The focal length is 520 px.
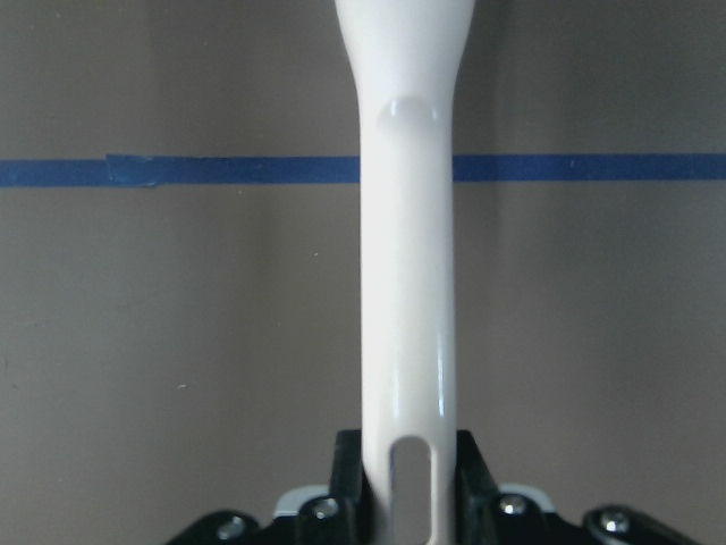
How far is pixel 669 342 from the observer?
22.1 cm

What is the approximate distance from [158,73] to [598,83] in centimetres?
15.9

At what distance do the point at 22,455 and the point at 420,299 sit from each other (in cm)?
20.3

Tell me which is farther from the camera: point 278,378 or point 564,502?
point 564,502

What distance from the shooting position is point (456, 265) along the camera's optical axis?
20.8 cm

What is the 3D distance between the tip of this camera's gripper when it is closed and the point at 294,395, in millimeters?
75

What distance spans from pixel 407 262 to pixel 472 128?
0.287ft

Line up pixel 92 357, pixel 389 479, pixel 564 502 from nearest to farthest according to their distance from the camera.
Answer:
pixel 389 479 → pixel 92 357 → pixel 564 502

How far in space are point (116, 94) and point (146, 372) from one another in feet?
0.36

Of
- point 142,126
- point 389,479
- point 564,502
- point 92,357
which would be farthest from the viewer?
point 564,502

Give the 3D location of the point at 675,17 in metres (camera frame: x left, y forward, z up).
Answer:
(-0.109, 0.186, 0.090)

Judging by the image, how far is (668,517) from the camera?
24.5 cm

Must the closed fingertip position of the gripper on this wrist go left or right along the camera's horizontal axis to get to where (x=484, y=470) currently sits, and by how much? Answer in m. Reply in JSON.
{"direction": "right", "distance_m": 0.018}

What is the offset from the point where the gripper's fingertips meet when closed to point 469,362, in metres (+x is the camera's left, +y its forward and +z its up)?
(-0.031, 0.060, 0.021)

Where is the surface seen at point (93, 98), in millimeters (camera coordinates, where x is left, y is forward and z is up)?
(99, 187, 61)

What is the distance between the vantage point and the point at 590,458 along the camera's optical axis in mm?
235

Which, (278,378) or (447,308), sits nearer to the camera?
(447,308)

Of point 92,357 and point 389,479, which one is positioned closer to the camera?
point 389,479

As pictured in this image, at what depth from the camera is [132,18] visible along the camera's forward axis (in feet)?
0.59

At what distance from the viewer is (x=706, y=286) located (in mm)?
214

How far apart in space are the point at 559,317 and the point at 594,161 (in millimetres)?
63

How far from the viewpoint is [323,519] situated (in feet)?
0.36

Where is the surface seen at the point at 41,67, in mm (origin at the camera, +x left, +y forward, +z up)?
(116, 183, 71)

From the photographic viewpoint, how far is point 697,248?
0.688 ft

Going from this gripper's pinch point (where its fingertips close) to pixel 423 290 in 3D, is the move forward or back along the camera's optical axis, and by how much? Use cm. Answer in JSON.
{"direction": "back", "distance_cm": 3.1}

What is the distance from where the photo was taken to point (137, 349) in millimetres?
214

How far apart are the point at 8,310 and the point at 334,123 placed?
14.9 centimetres
